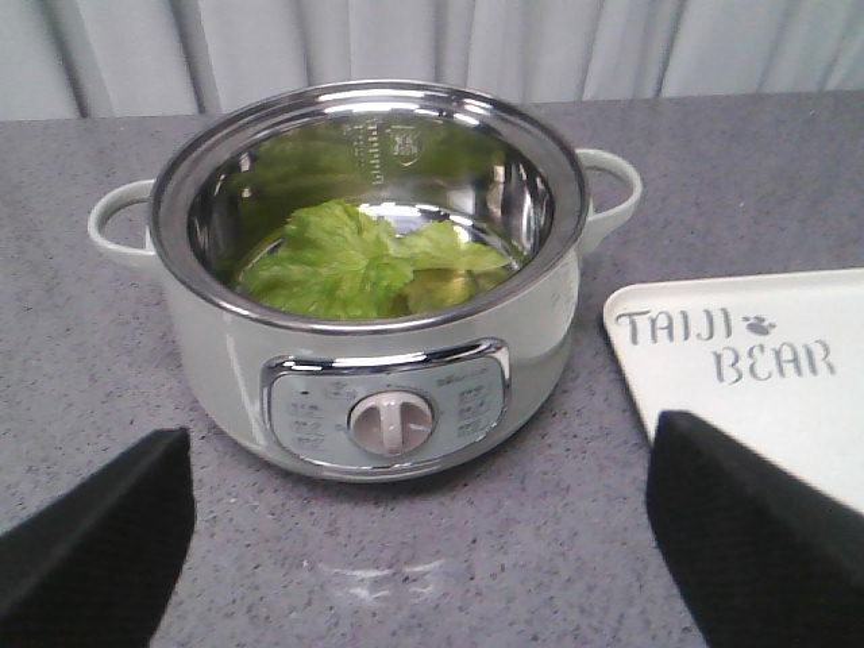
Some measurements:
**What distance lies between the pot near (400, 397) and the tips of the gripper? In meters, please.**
0.178 m.

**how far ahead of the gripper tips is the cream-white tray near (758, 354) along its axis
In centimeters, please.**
29.1 cm.

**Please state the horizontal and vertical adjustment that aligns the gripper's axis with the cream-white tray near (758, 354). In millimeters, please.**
Right: 230 mm; down: 127 mm.

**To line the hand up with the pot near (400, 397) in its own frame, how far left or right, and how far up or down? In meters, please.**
Left: 0.004 m; down: 0.080 m.

